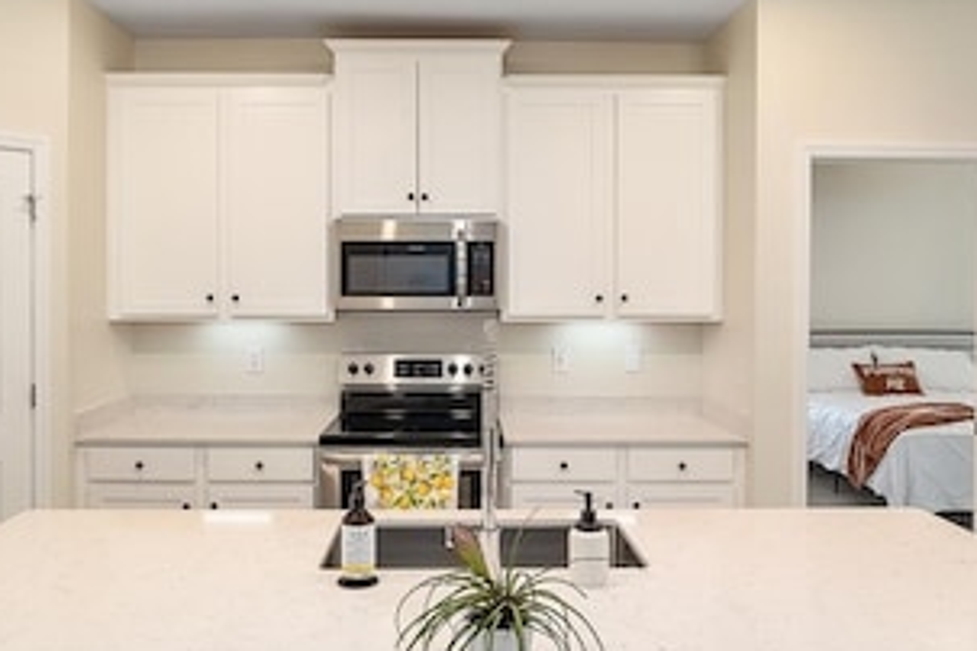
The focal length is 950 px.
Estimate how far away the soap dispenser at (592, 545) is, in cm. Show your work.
Endpoints: (588, 491), (590, 588)
Actual size: about 20.3 cm
Apparent size = sqrt((590 - 588)^2 + (588 - 491)^2) = 97 px
Depth = focal length * actual size / apparent size = 950 * 20.3 / 97 = 198.8 cm
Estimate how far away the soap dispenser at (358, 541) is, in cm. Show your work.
Endpoints: (358, 484), (357, 587)
Actual size: about 21.7 cm
Apparent size = sqrt((358 - 357)^2 + (587 - 484)^2) = 103 px
Depth = focal length * actual size / apparent size = 950 * 21.7 / 103 = 200.1 cm
